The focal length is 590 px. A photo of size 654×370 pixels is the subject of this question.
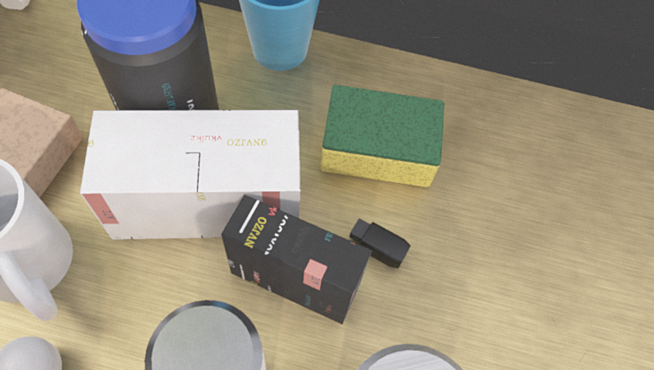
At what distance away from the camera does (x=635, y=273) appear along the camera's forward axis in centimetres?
44.2

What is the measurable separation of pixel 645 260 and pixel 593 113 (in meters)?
0.133

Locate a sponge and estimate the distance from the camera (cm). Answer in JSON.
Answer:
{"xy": [382, 136], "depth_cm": 43.6}

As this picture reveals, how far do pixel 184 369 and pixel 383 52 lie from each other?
0.347 meters

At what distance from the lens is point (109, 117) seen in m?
0.387

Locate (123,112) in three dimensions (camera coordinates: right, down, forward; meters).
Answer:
(-0.134, -0.047, 0.389)

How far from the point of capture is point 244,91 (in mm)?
496

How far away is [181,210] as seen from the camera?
1.279ft

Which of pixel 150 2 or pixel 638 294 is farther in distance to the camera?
pixel 638 294

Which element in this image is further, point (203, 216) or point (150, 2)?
point (203, 216)

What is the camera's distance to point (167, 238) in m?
0.432

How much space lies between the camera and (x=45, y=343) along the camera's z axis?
36.6 centimetres

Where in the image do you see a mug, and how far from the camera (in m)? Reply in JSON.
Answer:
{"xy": [29, 247], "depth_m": 0.361}

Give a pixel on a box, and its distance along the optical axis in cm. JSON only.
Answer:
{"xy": [35, 139], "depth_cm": 42.7}

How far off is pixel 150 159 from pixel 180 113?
3.9cm

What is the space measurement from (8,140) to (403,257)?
0.968 feet

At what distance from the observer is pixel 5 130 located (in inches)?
16.89

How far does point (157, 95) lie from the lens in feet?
1.257

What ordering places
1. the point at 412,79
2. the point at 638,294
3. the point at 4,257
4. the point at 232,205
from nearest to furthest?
the point at 4,257 → the point at 232,205 → the point at 638,294 → the point at 412,79

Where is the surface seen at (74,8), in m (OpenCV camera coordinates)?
(-0.224, -0.157, 0.526)
